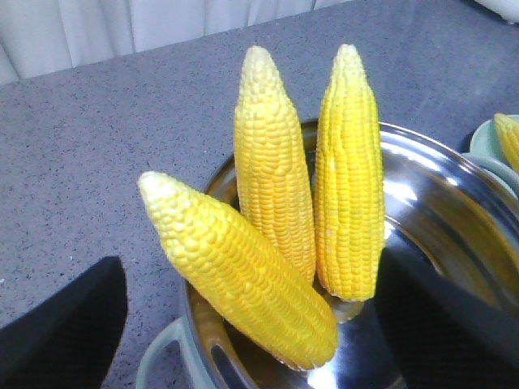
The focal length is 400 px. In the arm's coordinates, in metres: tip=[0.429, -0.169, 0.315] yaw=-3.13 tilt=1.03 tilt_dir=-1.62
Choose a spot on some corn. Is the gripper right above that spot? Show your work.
Corn: pixel (237, 269)
Where the gripper would land: (225, 361)
Offset right in the picture: about 0.001 m
Offset up in the picture: about 0.033 m
Picture right, in the arm's axes = (cos(yaw), sin(yaw)) = (cos(-3.13), sin(-3.13)) = (-1.000, -0.012)
Picture up, in the arm's axes = (-sin(yaw), cos(yaw)) = (0.012, -1.000)
Move = offset right * picture right + offset up * picture up = 0.001 * (-1.000, -0.012) + 0.033 * (0.012, -1.000) = (-0.001, -0.033) m
New position = tip + move = (0.429, -0.169) + (-0.001, -0.033) = (0.428, -0.202) m
Distance to move = sqrt((-0.001)^2 + (-0.033)^2) = 0.033 m
Lined up (within 0.02 m)? 0.033 >= 0.02, so no
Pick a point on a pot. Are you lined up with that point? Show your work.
Pot: pixel (452, 218)
Where the gripper would land: (225, 361)
Offset right in the picture: about 0.173 m
Offset up in the picture: about 0.111 m
Picture right, in the arm's axes = (cos(yaw), sin(yaw)) = (cos(-3.13), sin(-3.13)) = (-1.000, -0.012)
Picture up, in the arm's axes = (-sin(yaw), cos(yaw)) = (0.012, -1.000)
Move = offset right * picture right + offset up * picture up = 0.173 * (-1.000, -0.012) + 0.111 * (0.012, -1.000) = (-0.172, -0.113) m
New position = tip + move = (0.429, -0.169) + (-0.172, -0.113) = (0.257, -0.282) m
Distance to move = sqrt((-0.172)^2 + (-0.113)^2) = 0.206 m
Lined up (within 0.02 m)? 0.206 >= 0.02, so no
